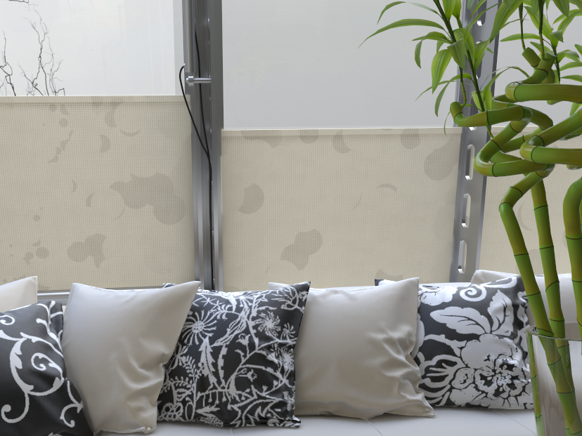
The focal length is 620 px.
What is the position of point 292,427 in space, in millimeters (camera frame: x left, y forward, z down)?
(-5, 1999, 672)

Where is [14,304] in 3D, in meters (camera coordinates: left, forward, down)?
(1.05, 2.34, 0.33)

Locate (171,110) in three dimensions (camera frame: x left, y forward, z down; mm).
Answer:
(670, 3459, -602)

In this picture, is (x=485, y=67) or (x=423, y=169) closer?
(x=485, y=67)

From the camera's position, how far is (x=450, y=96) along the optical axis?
377 cm

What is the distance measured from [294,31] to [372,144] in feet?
2.60

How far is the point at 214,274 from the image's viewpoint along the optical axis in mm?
3726

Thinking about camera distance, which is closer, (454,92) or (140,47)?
(140,47)

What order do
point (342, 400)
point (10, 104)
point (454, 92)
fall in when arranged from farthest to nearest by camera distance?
1. point (454, 92)
2. point (10, 104)
3. point (342, 400)

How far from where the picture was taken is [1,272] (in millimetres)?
3531

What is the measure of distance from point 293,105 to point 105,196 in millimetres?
1205

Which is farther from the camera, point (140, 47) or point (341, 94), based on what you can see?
point (341, 94)

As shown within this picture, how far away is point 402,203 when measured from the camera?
3817 millimetres

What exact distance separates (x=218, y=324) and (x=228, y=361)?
143 millimetres

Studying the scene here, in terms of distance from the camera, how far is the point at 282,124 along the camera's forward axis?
3648 millimetres

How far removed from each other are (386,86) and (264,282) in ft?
4.54

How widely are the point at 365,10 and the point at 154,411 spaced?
255 cm

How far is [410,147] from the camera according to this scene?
3.74 m

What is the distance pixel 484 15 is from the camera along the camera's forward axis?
366 centimetres

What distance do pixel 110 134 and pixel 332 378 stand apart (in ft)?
6.61

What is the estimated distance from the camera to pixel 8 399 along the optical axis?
72.5 inches

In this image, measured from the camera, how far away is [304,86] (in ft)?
11.9

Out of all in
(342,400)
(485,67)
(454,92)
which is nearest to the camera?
(342,400)
